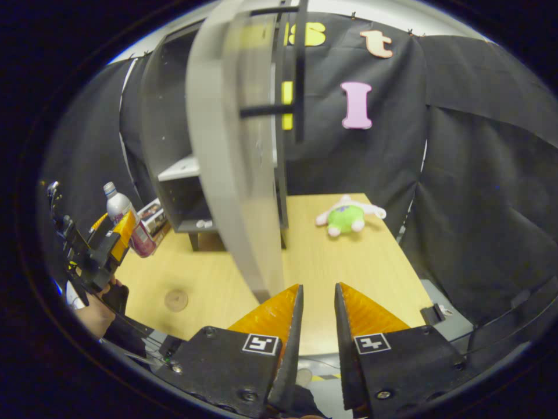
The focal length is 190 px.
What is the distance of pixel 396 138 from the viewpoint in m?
0.773

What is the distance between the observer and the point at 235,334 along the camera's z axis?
0.224 ft

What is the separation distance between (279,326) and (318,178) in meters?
0.914

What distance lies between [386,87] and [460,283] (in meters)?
1.423

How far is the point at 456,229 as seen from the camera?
2.158 ft

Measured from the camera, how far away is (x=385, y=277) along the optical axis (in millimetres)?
388

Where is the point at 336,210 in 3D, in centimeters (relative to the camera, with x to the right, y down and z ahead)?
(17.2, 0.5, 53.5)

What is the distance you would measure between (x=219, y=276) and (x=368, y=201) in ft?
2.045

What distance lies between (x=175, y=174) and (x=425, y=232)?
1297mm

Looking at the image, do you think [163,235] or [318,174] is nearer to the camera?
[163,235]

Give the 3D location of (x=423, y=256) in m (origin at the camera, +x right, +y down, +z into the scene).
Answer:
(0.970, 0.373, 0.953)

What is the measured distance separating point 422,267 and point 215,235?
4.383 feet

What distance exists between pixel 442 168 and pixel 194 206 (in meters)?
1.151

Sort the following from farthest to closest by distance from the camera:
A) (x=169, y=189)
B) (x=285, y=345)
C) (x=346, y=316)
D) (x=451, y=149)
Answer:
(x=451, y=149)
(x=169, y=189)
(x=346, y=316)
(x=285, y=345)

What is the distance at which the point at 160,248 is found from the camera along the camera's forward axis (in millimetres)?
556

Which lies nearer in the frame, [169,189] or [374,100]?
[169,189]

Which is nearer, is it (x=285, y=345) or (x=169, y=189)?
(x=285, y=345)

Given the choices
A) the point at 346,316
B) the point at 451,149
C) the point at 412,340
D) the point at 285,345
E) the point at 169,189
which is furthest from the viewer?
the point at 451,149

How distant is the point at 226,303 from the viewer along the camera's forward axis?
14.85 inches

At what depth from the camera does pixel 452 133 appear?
0.530 metres

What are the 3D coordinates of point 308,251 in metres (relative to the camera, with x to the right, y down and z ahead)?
(0.082, 0.135, 0.507)

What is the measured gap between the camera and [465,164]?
51.7cm

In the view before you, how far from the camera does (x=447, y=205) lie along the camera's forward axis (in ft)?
2.278
